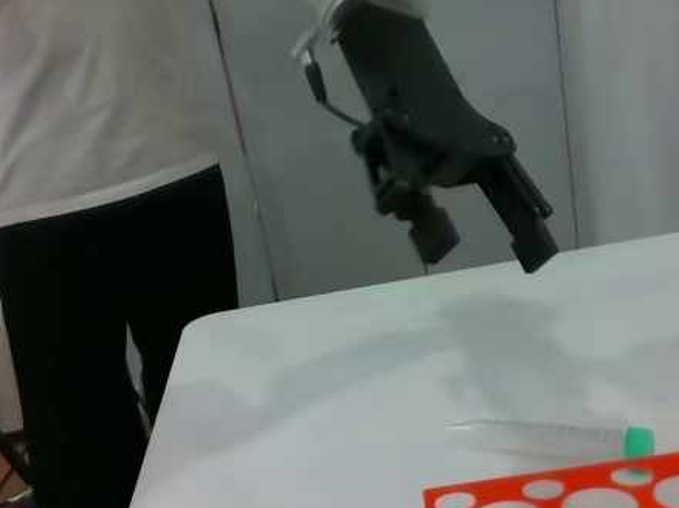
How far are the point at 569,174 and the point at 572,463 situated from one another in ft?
5.448

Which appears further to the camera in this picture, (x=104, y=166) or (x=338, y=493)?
(x=104, y=166)

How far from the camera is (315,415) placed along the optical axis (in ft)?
1.936

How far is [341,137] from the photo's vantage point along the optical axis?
84.37 inches

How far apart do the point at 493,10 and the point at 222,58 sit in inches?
24.05

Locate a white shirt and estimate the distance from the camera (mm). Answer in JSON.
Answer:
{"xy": [59, 130], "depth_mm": 1130}

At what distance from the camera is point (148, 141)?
3.926ft

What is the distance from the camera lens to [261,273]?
227.2cm

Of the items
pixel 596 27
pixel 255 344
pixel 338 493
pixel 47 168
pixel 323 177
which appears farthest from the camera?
pixel 323 177

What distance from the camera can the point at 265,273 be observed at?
7.448 feet

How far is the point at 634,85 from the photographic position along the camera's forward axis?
163.4 centimetres

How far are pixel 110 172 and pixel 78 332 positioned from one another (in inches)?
8.74

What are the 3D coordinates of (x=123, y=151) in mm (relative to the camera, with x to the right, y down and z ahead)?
(-264, -126, 1176)

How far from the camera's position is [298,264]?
224.7cm

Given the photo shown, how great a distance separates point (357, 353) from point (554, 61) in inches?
58.88

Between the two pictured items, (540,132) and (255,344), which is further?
(540,132)

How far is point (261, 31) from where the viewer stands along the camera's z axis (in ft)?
6.905

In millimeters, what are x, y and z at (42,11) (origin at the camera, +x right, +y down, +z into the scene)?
(-326, -268, 1072)
